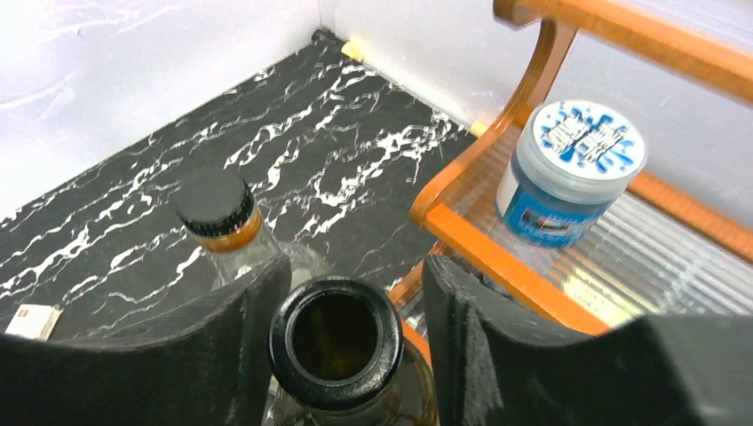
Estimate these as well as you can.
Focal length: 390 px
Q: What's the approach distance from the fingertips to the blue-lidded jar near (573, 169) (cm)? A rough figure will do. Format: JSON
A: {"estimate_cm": 6}
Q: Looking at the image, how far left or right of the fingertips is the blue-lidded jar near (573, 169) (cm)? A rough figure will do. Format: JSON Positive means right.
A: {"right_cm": 11}
